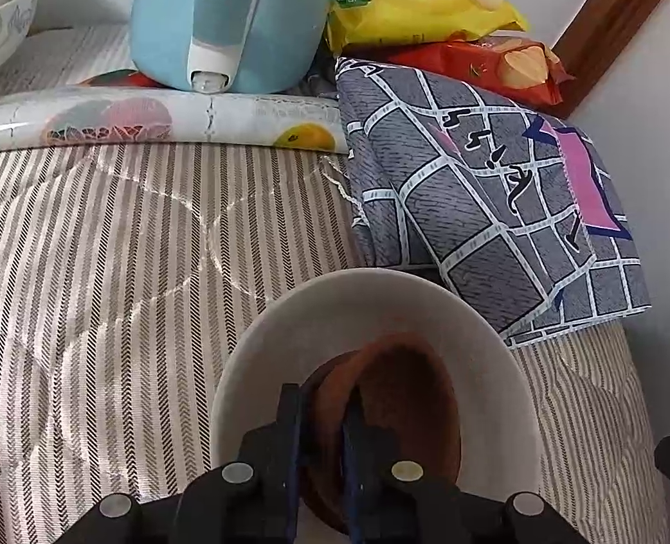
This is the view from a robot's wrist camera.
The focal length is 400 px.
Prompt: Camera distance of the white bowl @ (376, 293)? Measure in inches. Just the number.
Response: 5.7

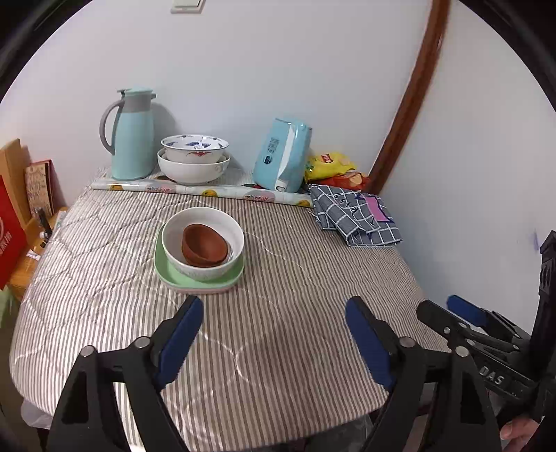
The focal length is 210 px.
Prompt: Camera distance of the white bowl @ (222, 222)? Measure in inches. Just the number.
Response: 13.1

